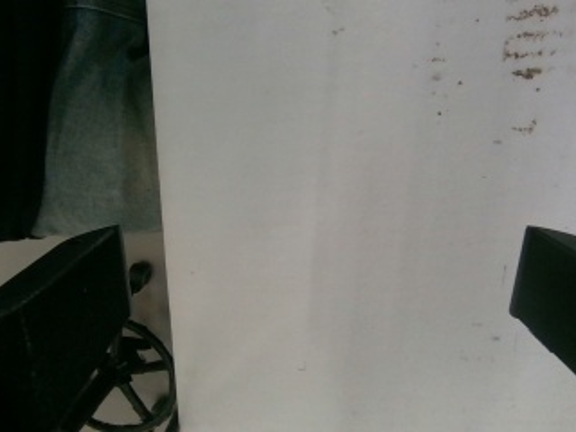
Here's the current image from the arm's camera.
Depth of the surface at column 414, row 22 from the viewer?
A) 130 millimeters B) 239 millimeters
B

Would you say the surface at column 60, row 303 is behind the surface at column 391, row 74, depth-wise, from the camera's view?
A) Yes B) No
B

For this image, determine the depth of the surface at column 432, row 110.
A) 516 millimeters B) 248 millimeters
B

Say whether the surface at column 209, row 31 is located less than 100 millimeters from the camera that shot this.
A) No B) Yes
A

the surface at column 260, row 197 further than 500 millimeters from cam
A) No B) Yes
A

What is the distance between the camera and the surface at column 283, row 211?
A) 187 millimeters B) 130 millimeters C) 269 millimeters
C

